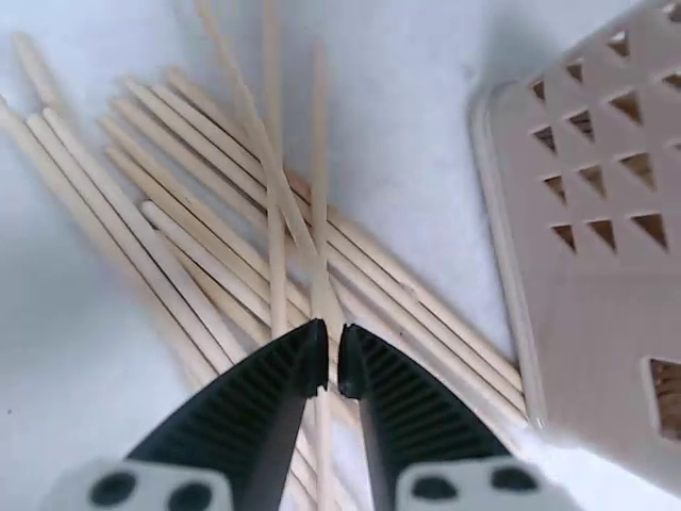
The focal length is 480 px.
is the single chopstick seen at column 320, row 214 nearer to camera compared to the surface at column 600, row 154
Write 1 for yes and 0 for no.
0

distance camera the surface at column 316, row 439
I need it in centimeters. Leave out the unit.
17.6

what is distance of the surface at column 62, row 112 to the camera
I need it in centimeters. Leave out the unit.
15.6

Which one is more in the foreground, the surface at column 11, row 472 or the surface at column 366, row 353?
surface at column 366, row 353

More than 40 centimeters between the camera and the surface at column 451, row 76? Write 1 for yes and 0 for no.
0

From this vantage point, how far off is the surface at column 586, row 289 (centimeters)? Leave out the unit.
14.5

